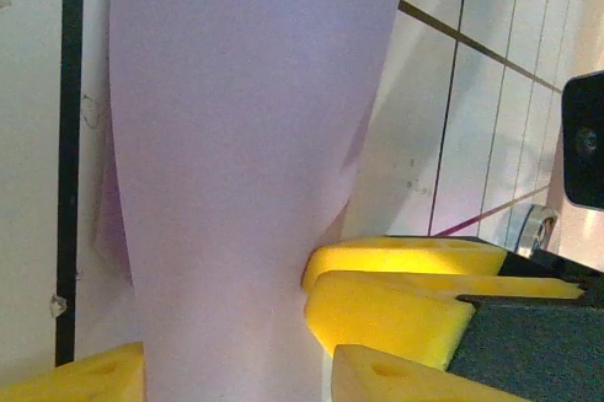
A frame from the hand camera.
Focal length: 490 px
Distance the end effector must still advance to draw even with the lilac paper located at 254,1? 5.4 cm
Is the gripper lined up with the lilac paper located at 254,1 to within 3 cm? No
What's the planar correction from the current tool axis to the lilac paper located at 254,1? Right: 0.2 cm / up: 6.1 cm
